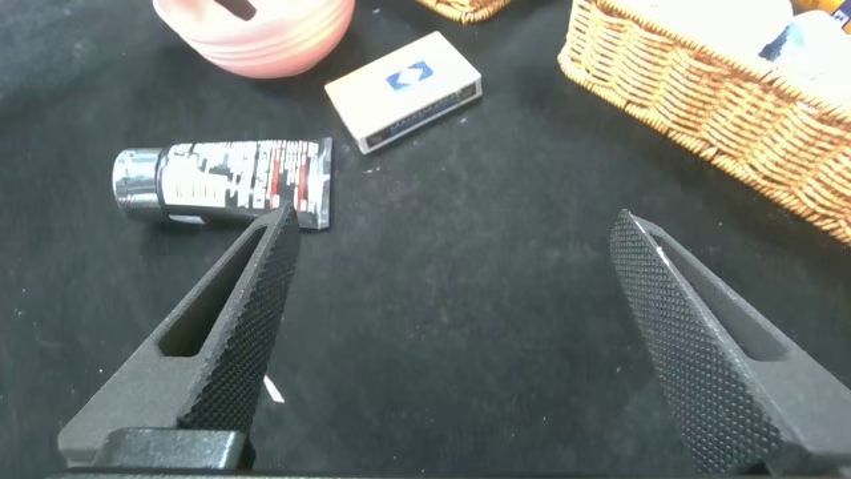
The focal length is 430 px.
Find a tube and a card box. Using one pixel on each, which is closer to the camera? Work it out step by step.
Tube: pixel (220, 180), depth ≈ 26.7 cm
Card box: pixel (404, 89), depth ≈ 29.9 cm
Comparison: 26.7 < 29.9
Answer: tube
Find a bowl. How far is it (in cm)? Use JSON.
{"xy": [266, 33], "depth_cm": 27.7}
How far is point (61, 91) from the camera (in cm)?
38.3
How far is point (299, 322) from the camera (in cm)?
24.6
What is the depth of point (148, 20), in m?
0.421
